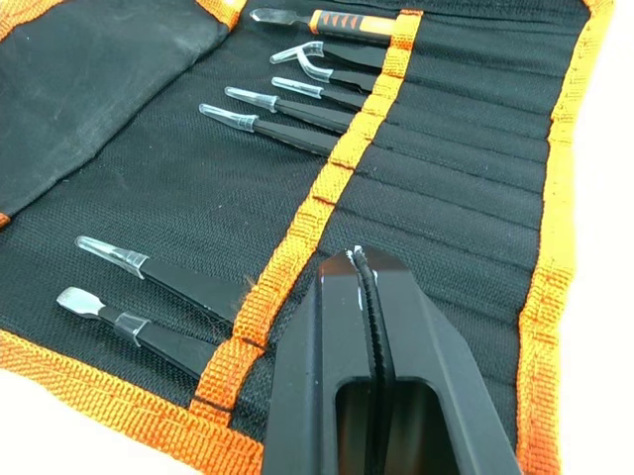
Q: What's the distance from my viewpoint to pixel (69, 279)? (in centimetres)
A: Somewhere near 11.2cm.
Q: Estimate the distance from the camera to pixel (90, 342). (in centimetres)
A: 10.1cm, roughly.
Q: Estimate how far from the lens pixel (229, 134) is. (in centimetres)
A: 15.0cm.
Q: Please report the distance between the lens and pixel (233, 420). (in centimetres)
A: Approximately 9.0cm.
